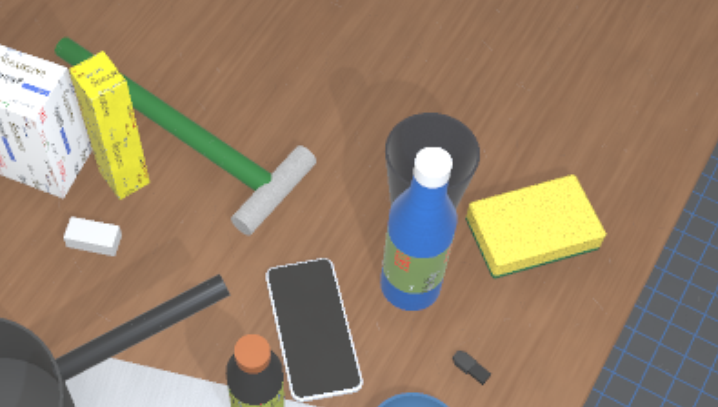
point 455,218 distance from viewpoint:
100.6cm.
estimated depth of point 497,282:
113.8cm.
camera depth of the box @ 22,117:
103.4cm.
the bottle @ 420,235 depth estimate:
98.9cm.
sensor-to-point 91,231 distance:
112.1cm.
